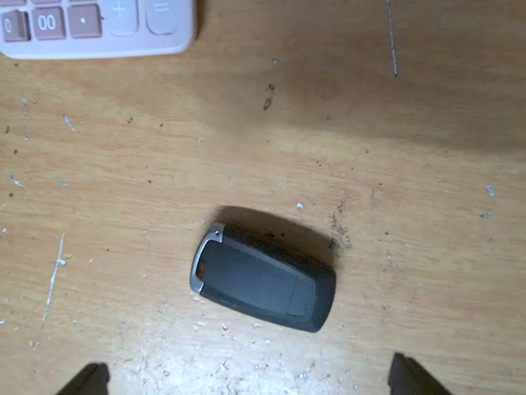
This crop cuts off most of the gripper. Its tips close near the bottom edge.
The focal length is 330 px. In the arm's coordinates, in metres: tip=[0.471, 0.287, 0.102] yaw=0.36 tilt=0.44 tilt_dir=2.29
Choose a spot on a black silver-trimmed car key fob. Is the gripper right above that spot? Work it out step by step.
Black silver-trimmed car key fob: pixel (276, 284)
Going straight down, the gripper lands at: (266, 289)
Error right in the picture ≈ 0.004 m
Error up in the picture ≈ 0.003 m
Picture right, in the arm's axes = (cos(yaw), sin(yaw)) = (cos(0.36), sin(0.36)) = (0.936, 0.352)
Picture up, in the arm's axes = (-sin(yaw), cos(yaw)) = (-0.352, 0.936)
Move = error right * picture right + error up * picture up = 0.004 * (0.936, 0.352) + 0.003 * (-0.352, 0.936) = (0.003, 0.004) m
New position = tip + move = (0.471, 0.287) + (0.003, 0.004) = (0.474, 0.291) m
Length of the move = sqrt(0.003^2 + 0.004^2) = 0.005 m
Lined up (within 0.02 m)? 0.005 < 0.02, so yes
